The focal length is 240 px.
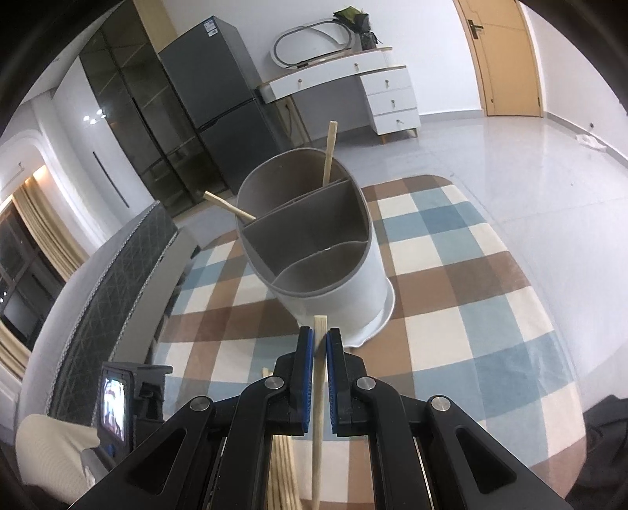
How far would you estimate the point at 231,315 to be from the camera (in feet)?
1.144

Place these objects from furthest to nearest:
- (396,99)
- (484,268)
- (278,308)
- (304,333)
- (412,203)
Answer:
(396,99) → (412,203) → (278,308) → (484,268) → (304,333)

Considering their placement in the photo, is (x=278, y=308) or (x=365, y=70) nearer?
(x=278, y=308)

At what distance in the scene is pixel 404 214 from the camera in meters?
0.370

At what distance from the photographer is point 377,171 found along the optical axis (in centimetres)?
127.5

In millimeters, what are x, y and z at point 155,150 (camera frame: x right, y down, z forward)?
(-1363, -1009, 1471)

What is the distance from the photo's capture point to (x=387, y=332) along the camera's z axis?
0.808ft

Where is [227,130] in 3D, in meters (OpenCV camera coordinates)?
(-0.636, -0.973, 1.361)

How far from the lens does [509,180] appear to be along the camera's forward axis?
0.846m

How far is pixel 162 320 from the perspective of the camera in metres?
0.916

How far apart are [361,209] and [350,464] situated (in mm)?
226

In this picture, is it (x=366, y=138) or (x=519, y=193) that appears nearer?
(x=519, y=193)

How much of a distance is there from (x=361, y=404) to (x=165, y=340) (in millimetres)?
427

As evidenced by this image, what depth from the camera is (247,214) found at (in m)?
0.206

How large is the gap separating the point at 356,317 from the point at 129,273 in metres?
0.920

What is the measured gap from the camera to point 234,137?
1.408 metres

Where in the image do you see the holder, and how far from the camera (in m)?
[314,243], 0.228 m
